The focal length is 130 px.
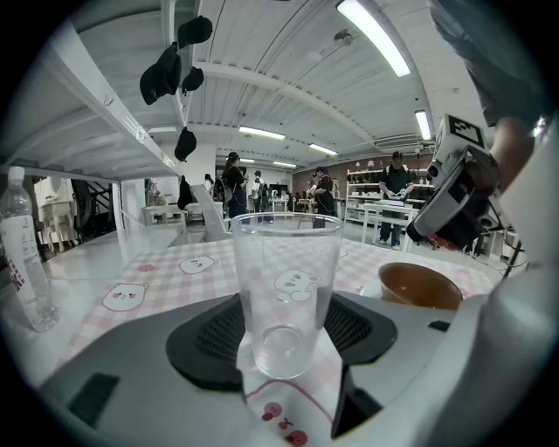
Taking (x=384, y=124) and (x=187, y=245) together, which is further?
(x=384, y=124)

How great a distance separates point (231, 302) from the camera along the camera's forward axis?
3.37 inches

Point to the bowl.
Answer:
[420, 285]

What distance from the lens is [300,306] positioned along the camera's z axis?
7.4 cm

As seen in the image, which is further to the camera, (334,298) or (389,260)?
(389,260)

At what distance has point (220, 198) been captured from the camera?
178.9 cm

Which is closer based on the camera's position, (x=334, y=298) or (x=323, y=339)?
(x=334, y=298)

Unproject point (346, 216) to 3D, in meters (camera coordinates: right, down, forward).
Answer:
(2.332, -0.368, 4.478)

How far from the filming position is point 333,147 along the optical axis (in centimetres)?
419.0

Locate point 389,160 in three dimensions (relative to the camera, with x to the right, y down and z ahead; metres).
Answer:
(3.424, -2.117, 3.251)

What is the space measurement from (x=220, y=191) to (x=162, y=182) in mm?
3377

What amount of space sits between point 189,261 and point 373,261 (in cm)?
44.4

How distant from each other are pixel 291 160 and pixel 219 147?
2.85 meters

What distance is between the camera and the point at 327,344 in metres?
0.10

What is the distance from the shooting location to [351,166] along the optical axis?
4.28 m

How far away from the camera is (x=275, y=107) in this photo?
2355mm

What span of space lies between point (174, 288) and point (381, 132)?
4786 millimetres

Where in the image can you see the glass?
(286, 287)

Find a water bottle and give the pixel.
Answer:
[21,254]

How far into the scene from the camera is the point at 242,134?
11.092 feet
